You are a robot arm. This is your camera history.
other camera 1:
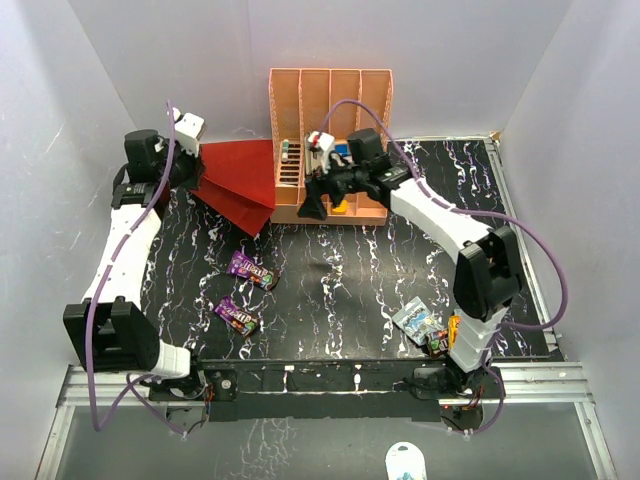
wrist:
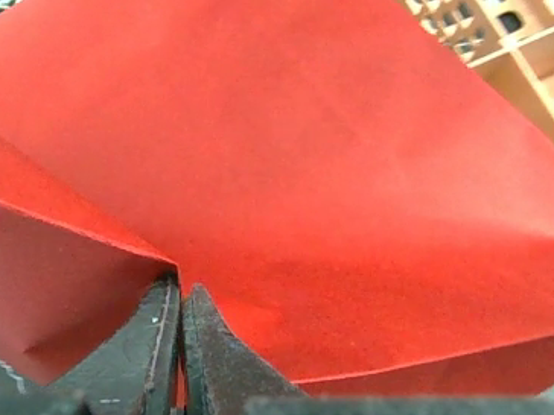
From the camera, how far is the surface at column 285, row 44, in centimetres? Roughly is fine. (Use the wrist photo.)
about 28 cm
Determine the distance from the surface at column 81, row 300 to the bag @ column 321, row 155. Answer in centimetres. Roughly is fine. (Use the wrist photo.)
about 13 cm
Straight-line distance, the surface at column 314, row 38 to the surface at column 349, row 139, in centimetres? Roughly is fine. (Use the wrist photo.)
about 6 cm
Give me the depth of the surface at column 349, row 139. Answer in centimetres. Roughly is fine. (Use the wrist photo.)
about 25 cm
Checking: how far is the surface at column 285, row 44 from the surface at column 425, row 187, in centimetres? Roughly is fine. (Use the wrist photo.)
about 9 cm
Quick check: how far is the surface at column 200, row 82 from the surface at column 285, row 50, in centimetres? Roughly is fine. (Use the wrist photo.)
about 4 cm
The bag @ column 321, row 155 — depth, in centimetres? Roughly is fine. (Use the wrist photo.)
about 25 cm
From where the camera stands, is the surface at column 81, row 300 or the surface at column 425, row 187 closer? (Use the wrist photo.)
the surface at column 81, row 300
